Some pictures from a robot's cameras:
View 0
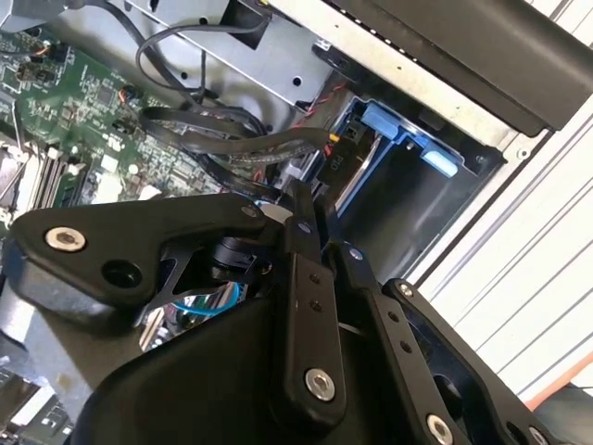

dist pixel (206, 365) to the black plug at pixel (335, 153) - 12.2 centimetres
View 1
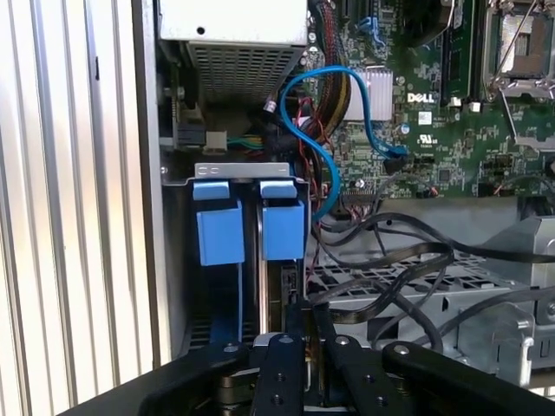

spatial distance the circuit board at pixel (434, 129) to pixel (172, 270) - 27.0 centimetres
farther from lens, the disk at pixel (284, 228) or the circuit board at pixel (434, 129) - the circuit board
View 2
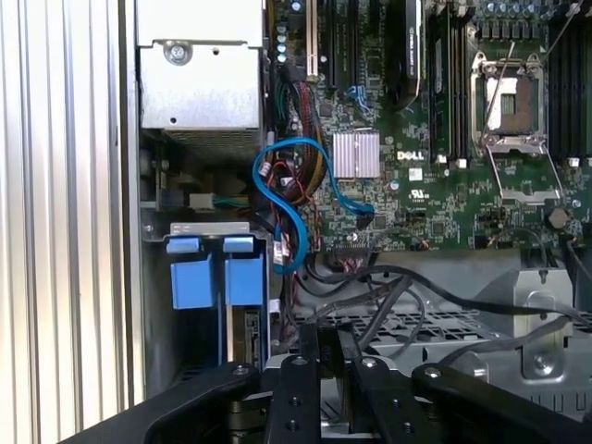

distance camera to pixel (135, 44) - 18.8 centimetres
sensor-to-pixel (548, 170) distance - 36.7 centimetres
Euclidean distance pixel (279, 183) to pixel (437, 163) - 16.0 centimetres
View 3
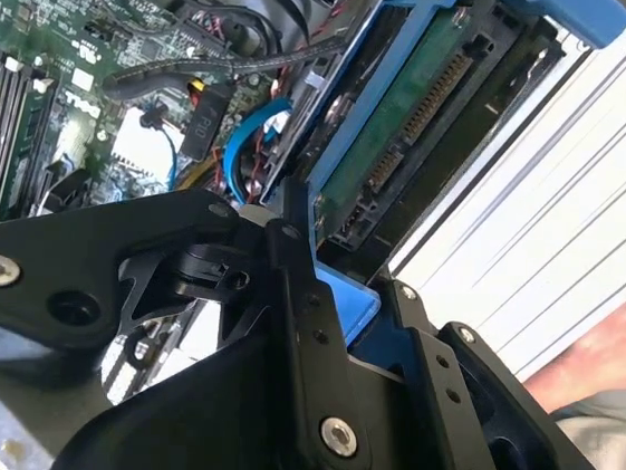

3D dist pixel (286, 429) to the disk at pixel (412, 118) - 10.1 centimetres
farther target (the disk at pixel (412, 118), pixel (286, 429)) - the disk at pixel (412, 118)
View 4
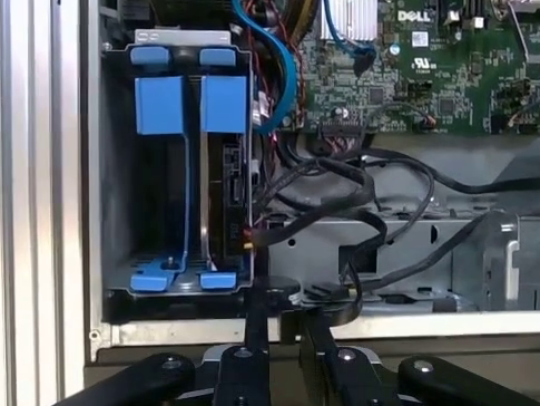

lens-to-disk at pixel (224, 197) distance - 21.1 centimetres
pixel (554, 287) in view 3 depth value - 41.0 centimetres
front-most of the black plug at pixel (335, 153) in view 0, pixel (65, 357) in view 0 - pixel (65, 357) in view 0
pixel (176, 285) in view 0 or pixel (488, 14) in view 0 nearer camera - pixel (176, 285) in view 0
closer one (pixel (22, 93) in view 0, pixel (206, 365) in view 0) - pixel (206, 365) in view 0
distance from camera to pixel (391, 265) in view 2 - 36.7 centimetres
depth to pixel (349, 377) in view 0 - 8.0 centimetres
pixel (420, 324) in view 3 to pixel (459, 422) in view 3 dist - 3.8 centimetres
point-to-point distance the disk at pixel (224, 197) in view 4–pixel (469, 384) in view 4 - 13.8 centimetres
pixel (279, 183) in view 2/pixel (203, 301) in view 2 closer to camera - pixel (203, 301) in view 2
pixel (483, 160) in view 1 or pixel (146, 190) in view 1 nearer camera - pixel (146, 190) in view 1
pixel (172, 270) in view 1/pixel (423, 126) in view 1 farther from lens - pixel (423, 126) in view 1
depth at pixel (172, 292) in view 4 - 20.7 centimetres
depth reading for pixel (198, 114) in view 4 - 22.7 centimetres
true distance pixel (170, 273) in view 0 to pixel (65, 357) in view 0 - 3.5 centimetres
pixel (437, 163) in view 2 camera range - 35.4 centimetres
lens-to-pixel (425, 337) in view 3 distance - 10.3 centimetres
